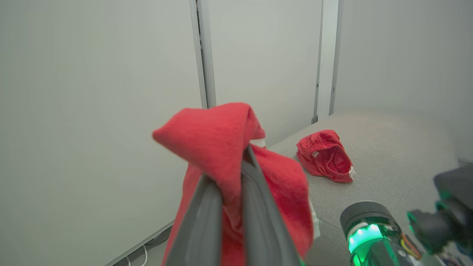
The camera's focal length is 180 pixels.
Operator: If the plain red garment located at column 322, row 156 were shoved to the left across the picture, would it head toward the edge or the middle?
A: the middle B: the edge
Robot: A
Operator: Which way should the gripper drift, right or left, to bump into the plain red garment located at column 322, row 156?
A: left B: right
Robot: B
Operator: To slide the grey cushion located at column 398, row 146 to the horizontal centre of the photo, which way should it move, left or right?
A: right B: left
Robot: B
